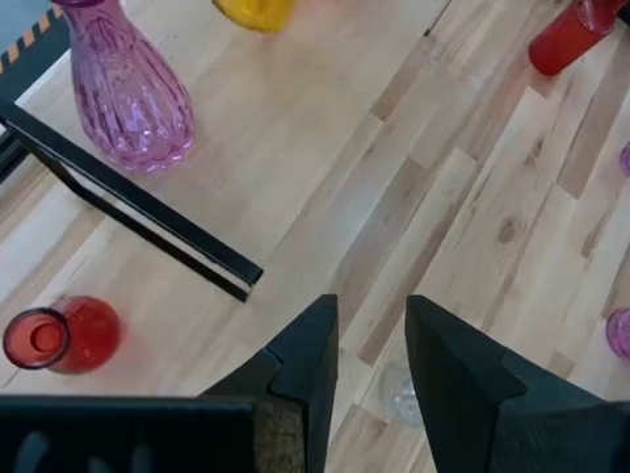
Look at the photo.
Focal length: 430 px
1. Work out which of the spot at <280, 354> and the spot at <621, 57> is closer to the camera.
spot at <280, 354>
2. How far is it from the spot at <621, 57> over to the spot at <436, 68> in cm?
30.7
3. Compute the depth of the spot at <574, 293> in camera coordinates. Give it in cm.
50.3
4. Give me the depth of the spot at <544, 343>. Give it in cm.
48.3
